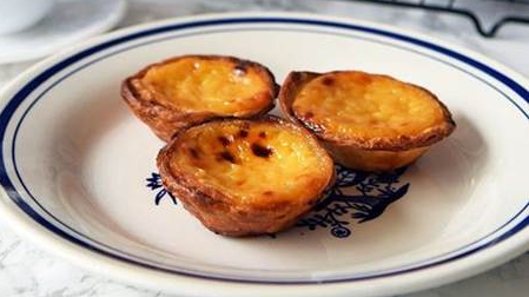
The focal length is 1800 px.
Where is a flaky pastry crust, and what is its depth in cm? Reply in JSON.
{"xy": [246, 173], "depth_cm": 85.0}
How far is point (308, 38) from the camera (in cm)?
97.9
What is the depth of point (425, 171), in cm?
89.2
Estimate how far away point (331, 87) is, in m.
0.911
